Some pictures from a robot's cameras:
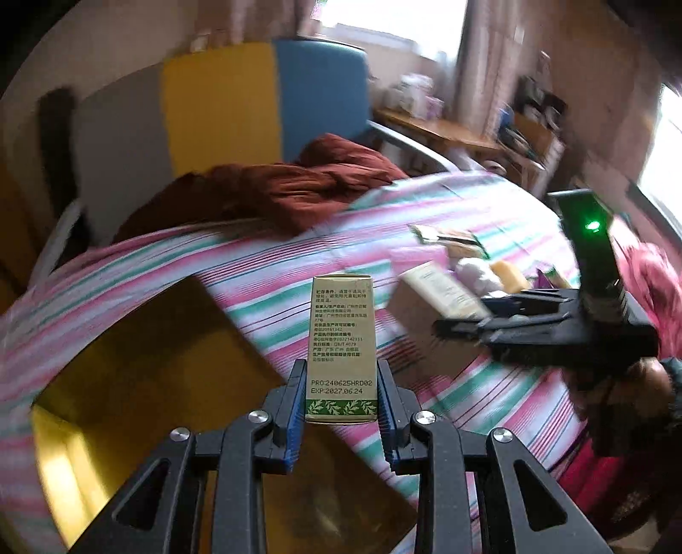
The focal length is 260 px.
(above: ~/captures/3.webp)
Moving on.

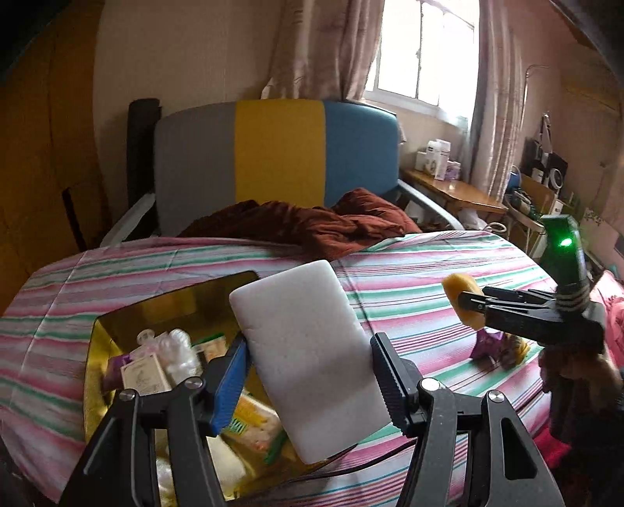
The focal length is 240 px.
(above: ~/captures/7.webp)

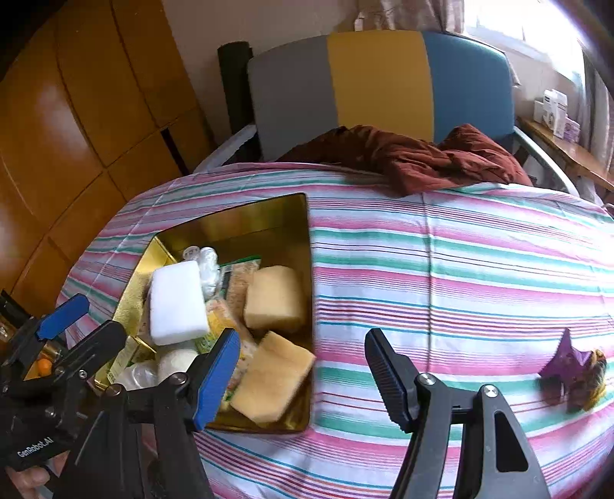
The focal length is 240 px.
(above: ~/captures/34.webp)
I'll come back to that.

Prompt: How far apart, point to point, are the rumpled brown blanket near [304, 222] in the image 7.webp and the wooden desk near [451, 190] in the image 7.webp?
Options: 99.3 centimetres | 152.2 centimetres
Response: 99.3 centimetres

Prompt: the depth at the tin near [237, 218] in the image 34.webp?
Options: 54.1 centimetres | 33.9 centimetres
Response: 33.9 centimetres

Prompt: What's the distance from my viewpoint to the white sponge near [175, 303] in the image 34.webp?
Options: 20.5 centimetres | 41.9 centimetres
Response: 20.5 centimetres

